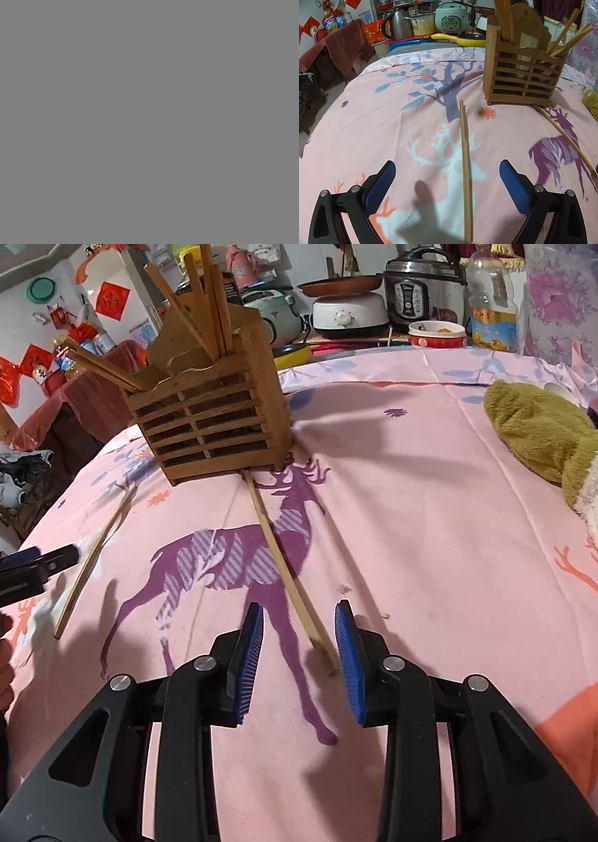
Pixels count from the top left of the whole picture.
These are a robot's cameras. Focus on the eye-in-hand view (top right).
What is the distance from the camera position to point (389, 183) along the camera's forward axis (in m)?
0.094

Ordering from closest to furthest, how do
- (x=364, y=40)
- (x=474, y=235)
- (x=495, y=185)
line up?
(x=474, y=235) → (x=495, y=185) → (x=364, y=40)

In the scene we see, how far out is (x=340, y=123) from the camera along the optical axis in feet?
0.674

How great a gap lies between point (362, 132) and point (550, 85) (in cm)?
35.5

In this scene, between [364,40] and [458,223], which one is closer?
[458,223]

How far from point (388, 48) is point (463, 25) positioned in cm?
129.5

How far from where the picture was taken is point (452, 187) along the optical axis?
0.133m

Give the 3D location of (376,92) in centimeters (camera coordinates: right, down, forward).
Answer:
(-17.0, -7.0, 26.7)

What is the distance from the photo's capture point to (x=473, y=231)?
9.8cm

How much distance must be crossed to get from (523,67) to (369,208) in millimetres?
253

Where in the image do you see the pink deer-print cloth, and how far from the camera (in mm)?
(367, 116), 213 mm

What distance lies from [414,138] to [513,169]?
13.4 cm

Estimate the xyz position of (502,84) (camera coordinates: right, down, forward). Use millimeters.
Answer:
(91, -64, 201)

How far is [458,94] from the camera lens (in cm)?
24.3

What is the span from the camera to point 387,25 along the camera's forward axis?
25.49 inches

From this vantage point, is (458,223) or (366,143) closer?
(458,223)

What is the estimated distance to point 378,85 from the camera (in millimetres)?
290

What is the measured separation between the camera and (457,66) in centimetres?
33.2
